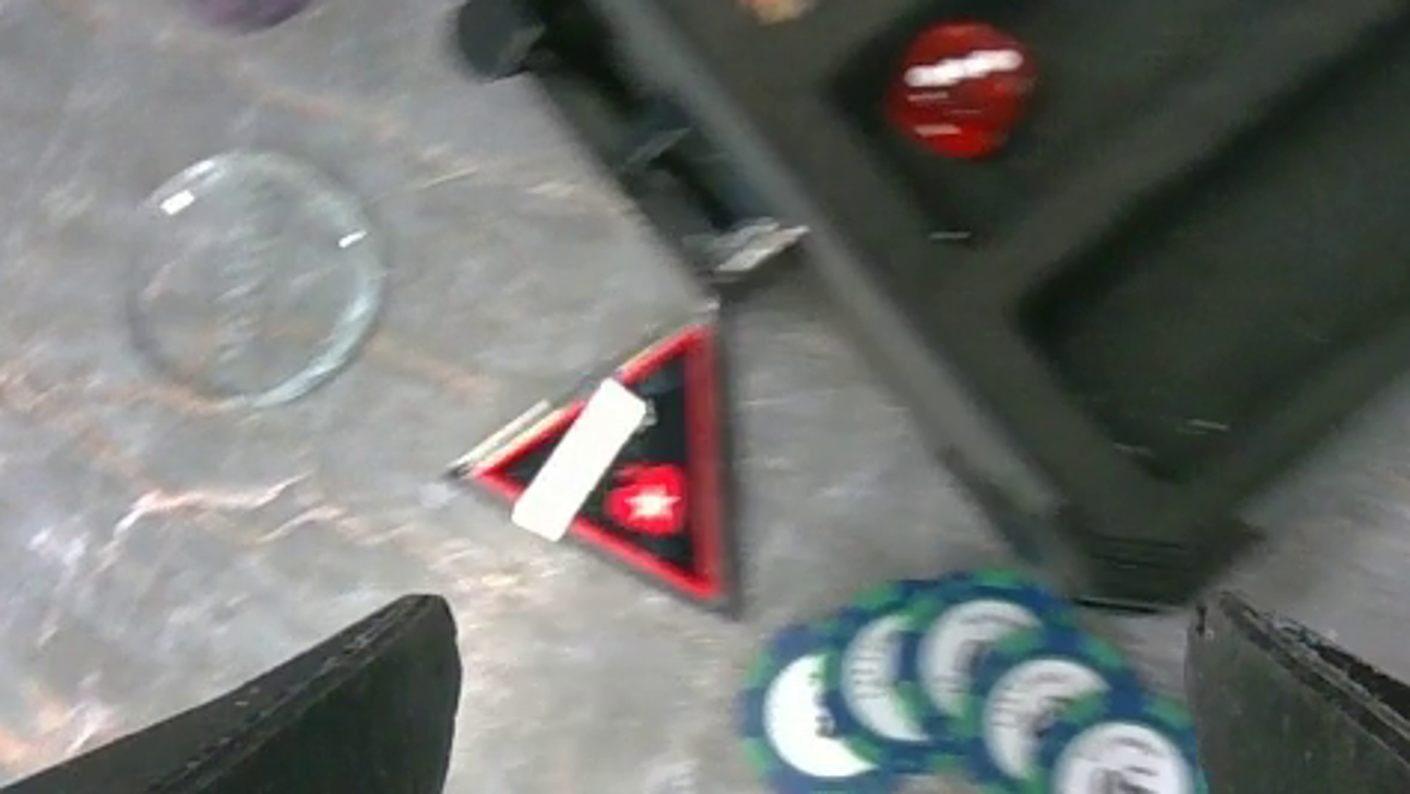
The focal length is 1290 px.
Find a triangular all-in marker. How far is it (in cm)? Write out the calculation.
Location: (605, 474)
Opposite edges: (456, 474), (730, 460)
Span in pixels = √((730 - 456)² + (474 - 460)²) = 274 px
Real span ≈ 6.1 cm
Depth = focal length · real span / span in pixels = 1290 · 6.1 / 274 = 28.7 cm
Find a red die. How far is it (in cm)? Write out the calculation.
Location: (956, 87)
Opposite edges: (931, 149), (992, 27)
Span in pixels = √((992 - 931)² + (149 - 27)²) = 136 px
Real span ≈ 2.4 cm
Depth = focal length · real span / span in pixels = 1290 · 2.4 / 136 = 22.8 cm
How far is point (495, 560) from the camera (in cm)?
28.2
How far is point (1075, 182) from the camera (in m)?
0.216
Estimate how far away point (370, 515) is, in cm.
28.6
